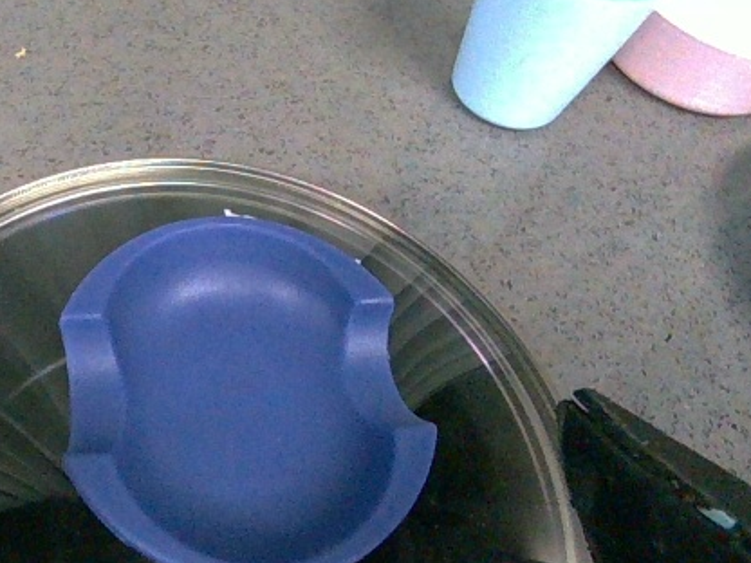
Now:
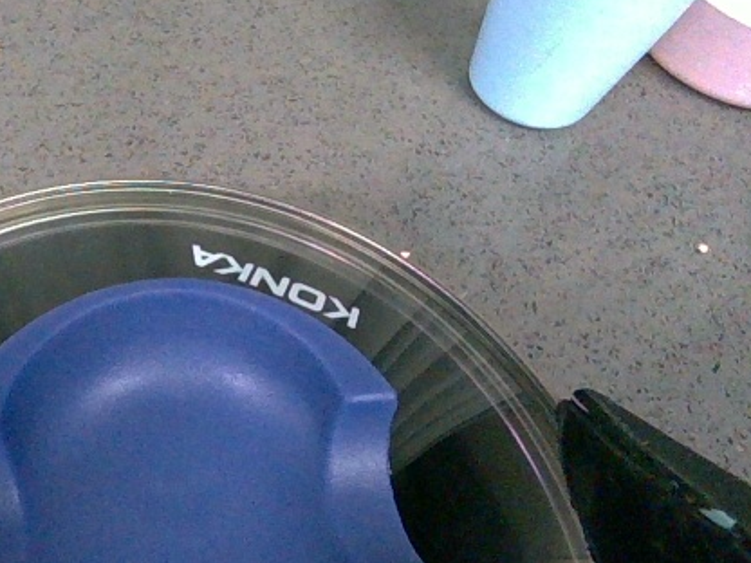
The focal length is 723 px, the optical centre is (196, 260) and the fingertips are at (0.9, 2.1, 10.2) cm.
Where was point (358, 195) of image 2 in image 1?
[353, 186]
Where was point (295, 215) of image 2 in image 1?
[305, 189]
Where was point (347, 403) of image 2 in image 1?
[357, 304]
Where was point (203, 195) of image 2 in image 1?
[224, 176]
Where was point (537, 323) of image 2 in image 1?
[511, 299]
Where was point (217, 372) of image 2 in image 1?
[257, 284]
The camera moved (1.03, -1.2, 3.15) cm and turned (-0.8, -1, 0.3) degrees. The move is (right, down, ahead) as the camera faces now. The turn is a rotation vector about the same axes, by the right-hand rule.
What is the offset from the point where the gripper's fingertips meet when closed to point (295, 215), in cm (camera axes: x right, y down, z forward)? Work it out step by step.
Match in image 1: (305, 189)
Lens distortion: small
With the camera's turn undone = (305, 189) rotated by (0.8, 1, -0.3) degrees = (318, 178)
Disparity in y = 178 − 215 = -37 px
Pixels from centre = 178 − 260 = -82 px
Depth = (focal length × move down − pixels from centre × move ahead) ÷ disparity = (723 × (-1.2) − (-82) × 3.15) ÷ (-37) = (-867.6 − (-258.3)) ÷ (-37) = -609.3 ÷ (-37) = 16.5 cm
Right of the camera = (x − centre x) × depth ÷ focal length = (295 − 196) × 16.5 ÷ 723 = 2.3 cm
Down from the camera = (y − centre y) × depth ÷ focal length = (215 − 260) × 16.5 ÷ 723 = -1.0 cm
From the fingertips = (right, down, depth) − fingertips = (2.3, -1.0, 16.5) − (0.9, 2.1, 10.2) = (1.4, -3.1, 6.3) cm
Between the fingers? no
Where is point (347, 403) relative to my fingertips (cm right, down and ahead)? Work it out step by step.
Match in image 1: (357, 304)
Lens distortion: small
With the camera's turn undone = (357, 304) rotated by (0.8, 1, -0.3) degrees = (370, 293)
Disparity in y = 293 − 403 = -110 px
Pixels from centre = 293 − 260 = 33 px
Depth = (focal length × move down − pixels from centre × move ahead) ÷ disparity = (723 × (-1.2) − 33 × 3.15) ÷ (-110) = (-867.6 − 103.95) ÷ (-110) = -971.55 ÷ (-110) = 8.8 cm
Right of the camera = (x − centre x) × depth ÷ focal length = (347 − 196) × 8.8 ÷ 723 = 1.8 cm
Down from the camera = (y − centre y) × depth ÷ focal length = (403 − 260) × 8.8 ÷ 723 = 1.7 cm
From the fingertips = (right, down, depth) − fingertips = (1.8, 1.7, 8.8) − (0.9, 2.1, 10.2) = (0.9, -0.4, -1.4) cm
Between the fingers? maybe
